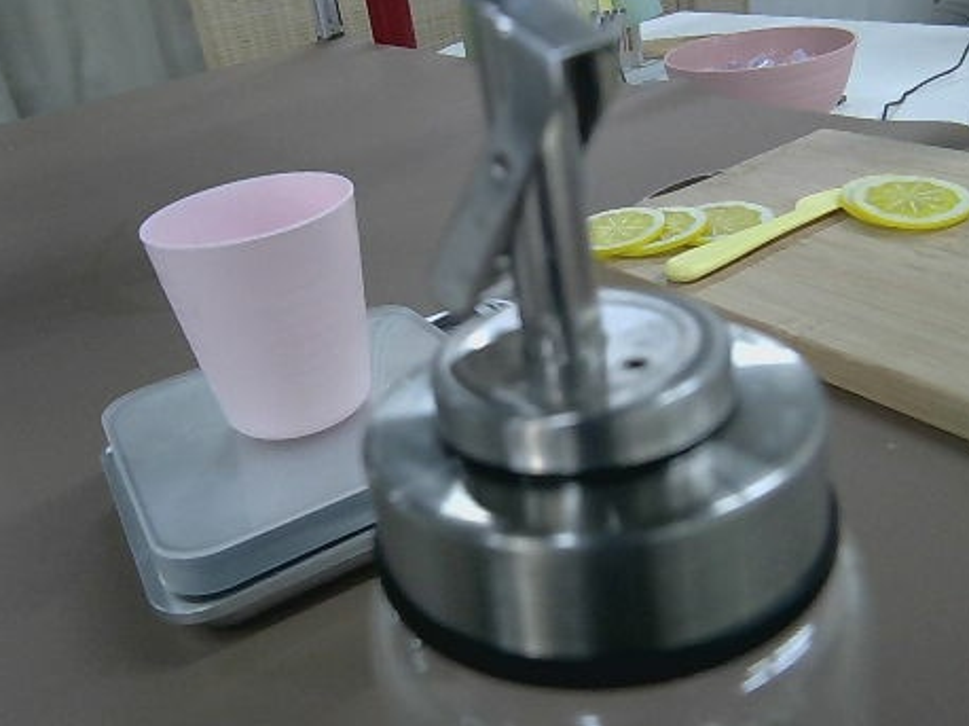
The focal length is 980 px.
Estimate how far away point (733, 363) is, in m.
0.185
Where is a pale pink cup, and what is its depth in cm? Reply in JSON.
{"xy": [254, 257], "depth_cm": 31.8}
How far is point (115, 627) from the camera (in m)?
0.347
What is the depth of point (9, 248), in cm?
80.6
